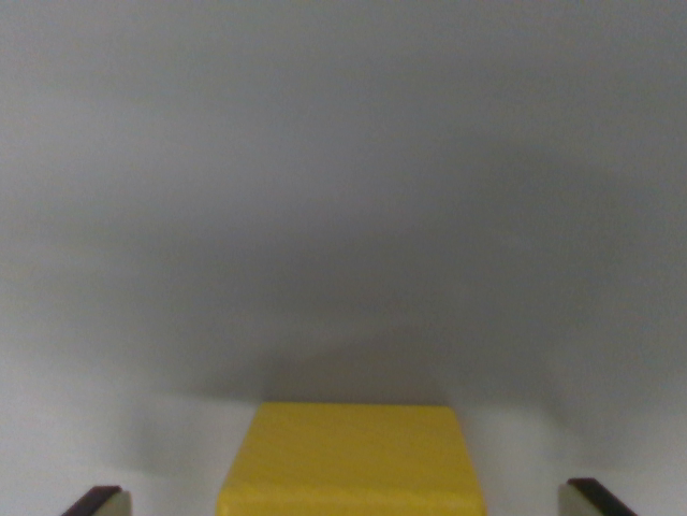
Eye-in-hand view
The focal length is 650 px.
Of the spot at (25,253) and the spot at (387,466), the spot at (25,253) is lower.
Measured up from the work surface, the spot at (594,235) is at 0.0 in.
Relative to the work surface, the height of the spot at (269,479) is 1.6 in.
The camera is 5.5 in above the work surface.
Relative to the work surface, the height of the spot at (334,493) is 1.7 in.
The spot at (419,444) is 0.9 in above the work surface.
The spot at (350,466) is 1.3 in above the work surface.
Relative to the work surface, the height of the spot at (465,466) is 1.3 in.
